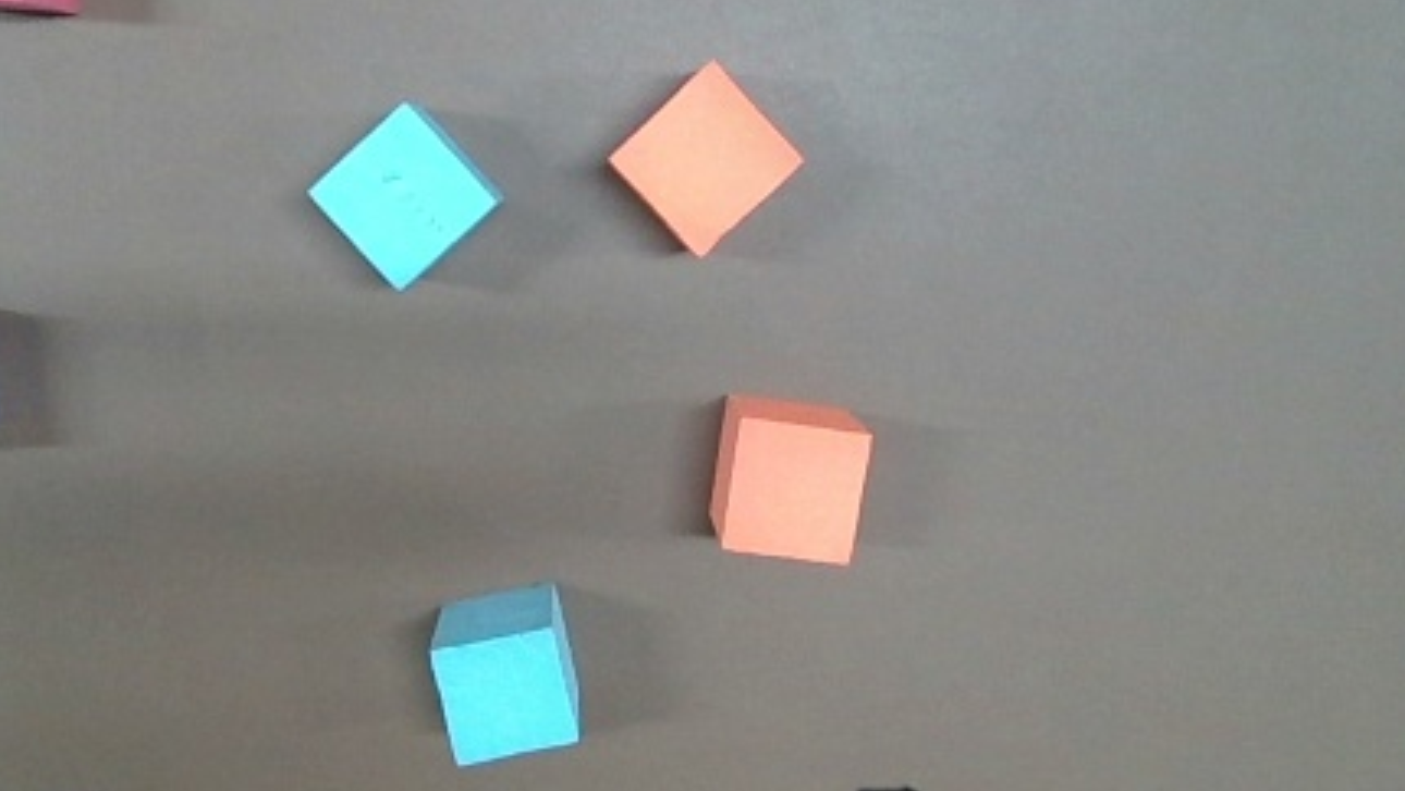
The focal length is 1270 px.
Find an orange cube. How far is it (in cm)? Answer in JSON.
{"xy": [792, 469], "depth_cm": 56.5}
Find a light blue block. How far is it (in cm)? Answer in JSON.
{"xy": [406, 191], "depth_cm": 54.8}
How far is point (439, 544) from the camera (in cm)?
63.5
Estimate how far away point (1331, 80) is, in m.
0.59
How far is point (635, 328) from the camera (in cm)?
61.6
